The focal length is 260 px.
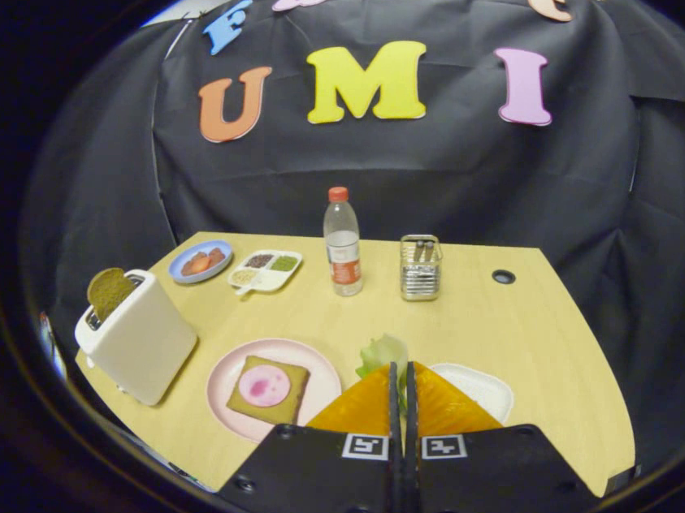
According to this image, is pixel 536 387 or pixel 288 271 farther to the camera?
pixel 288 271

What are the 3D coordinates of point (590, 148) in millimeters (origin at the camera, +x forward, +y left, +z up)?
(447, -712, 392)

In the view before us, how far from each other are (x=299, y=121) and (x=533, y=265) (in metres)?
0.84

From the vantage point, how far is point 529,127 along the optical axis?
522 mm

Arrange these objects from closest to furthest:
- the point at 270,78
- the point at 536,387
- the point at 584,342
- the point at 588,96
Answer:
the point at 536,387 < the point at 584,342 < the point at 588,96 < the point at 270,78

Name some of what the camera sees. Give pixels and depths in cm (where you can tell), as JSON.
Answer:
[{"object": "toaster", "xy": [136, 338]}, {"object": "white tray", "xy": [484, 388], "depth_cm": 27.2}, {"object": "pink plate", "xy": [228, 376], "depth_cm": 34.0}, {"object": "divided dish", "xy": [265, 270], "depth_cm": 61.1}, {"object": "leafy greens", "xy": [383, 351]}, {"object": "worktop", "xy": [504, 335], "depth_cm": 35.5}]

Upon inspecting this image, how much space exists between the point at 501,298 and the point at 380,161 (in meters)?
0.55

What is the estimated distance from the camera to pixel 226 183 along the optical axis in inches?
34.53

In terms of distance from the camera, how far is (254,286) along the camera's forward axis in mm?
563

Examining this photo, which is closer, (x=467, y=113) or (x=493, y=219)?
(x=467, y=113)

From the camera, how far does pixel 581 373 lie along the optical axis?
23.0 cm

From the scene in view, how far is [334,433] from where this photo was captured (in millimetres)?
68

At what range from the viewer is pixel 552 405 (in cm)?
20.8

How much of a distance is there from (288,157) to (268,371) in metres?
0.71

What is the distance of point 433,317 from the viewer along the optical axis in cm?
43.2

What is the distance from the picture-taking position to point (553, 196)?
1.956 ft

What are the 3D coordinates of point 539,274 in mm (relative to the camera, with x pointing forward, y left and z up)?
(478, -449, -53)

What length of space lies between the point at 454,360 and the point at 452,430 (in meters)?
0.32
